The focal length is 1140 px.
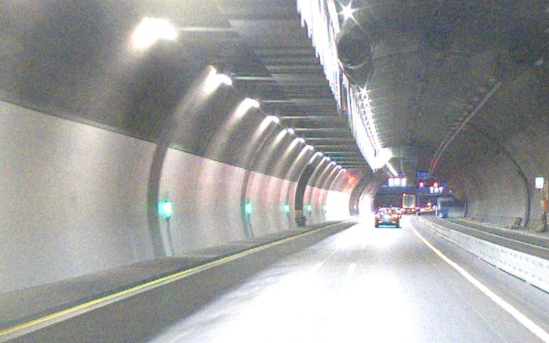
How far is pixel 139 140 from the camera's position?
2901 centimetres

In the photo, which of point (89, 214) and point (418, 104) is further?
point (418, 104)

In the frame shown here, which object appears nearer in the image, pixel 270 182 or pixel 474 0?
pixel 474 0

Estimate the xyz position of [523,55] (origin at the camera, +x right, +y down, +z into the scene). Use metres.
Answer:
(9.18, -4.10, 41.44)

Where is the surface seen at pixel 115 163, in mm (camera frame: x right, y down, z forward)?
(-3669, -188, 27094)

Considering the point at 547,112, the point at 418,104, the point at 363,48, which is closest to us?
the point at 363,48

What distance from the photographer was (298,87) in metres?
36.3

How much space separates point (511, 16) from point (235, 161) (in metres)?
13.2

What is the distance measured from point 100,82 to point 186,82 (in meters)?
6.94

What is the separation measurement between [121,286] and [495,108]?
156 feet

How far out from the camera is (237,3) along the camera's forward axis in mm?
21695

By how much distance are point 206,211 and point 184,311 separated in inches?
950

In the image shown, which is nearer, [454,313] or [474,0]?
[454,313]

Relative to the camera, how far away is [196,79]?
30887 mm

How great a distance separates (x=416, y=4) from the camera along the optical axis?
38.5m

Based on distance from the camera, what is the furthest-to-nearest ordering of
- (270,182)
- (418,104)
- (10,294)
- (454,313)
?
(418,104)
(270,182)
(10,294)
(454,313)

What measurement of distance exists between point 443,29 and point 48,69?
23.9 m

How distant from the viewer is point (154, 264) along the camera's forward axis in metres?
28.9

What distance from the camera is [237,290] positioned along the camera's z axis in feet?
68.9

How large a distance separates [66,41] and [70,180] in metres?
4.15

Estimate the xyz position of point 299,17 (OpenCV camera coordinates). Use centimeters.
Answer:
(52, -295, 2310)

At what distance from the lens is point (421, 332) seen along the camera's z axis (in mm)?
14274

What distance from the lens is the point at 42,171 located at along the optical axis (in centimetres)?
2162
